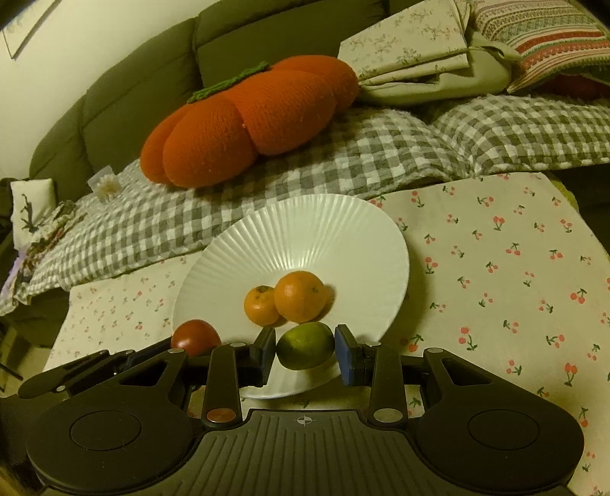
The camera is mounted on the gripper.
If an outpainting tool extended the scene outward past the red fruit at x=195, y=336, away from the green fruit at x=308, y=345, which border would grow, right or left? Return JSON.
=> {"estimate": "left"}
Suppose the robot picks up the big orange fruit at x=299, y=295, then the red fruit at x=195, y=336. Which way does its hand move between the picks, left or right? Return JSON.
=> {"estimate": "left"}
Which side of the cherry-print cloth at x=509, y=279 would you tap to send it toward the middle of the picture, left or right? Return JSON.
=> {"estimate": "right"}
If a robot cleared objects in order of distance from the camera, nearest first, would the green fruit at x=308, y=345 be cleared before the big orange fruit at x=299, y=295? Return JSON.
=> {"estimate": "yes"}
